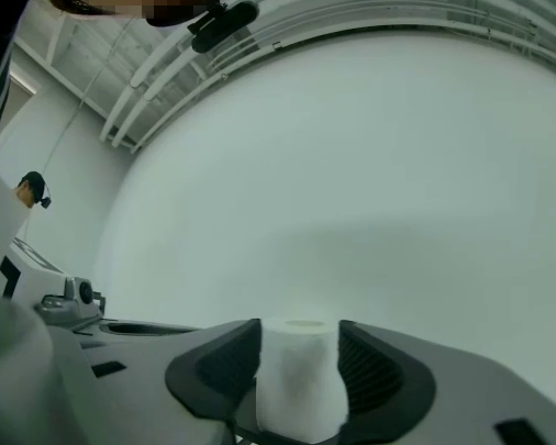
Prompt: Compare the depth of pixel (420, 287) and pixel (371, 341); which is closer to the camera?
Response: That's pixel (371, 341).

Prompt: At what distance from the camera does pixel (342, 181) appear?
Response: I'd estimate 24.2 cm.

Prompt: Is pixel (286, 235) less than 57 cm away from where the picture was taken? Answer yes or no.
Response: Yes.

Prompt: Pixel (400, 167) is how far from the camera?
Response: I'd estimate 20.9 cm.

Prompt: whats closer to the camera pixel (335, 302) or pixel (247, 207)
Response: The closer one is pixel (335, 302).

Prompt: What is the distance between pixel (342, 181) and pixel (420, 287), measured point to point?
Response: Roughly 18.2 cm.

